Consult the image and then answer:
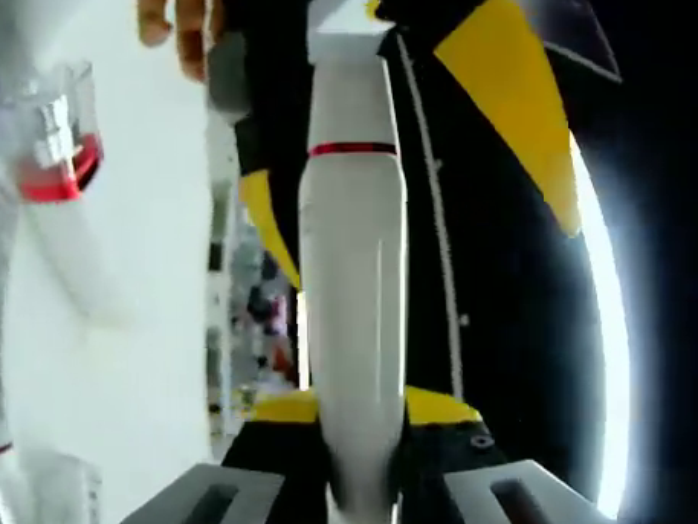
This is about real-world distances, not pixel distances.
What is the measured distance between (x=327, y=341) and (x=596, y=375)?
2.306m

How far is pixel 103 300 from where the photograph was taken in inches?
7.80

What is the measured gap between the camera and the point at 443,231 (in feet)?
9.750

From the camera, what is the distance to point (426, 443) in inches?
2.79

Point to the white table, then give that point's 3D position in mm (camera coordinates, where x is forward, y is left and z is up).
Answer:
(144, 312), at (312, 232, -58)

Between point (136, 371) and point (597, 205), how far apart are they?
1.989 metres

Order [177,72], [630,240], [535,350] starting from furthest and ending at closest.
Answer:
[535,350]
[630,240]
[177,72]

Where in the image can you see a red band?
(55,190)

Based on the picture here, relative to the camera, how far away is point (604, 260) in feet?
4.409

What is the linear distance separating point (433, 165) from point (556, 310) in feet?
6.117

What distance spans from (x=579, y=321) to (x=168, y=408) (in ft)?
7.469

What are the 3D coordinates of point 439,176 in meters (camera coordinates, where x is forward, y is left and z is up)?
(3.151, -0.915, 0.873)

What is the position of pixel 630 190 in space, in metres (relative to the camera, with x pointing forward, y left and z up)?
(1.463, -1.792, 0.446)

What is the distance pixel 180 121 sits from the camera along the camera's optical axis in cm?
40.7

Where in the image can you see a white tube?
(355, 297)

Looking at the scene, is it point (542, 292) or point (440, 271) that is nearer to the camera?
point (542, 292)

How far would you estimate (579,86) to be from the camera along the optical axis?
1.721 m

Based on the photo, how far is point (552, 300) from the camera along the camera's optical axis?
199.4 cm

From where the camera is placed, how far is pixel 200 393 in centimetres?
74.7
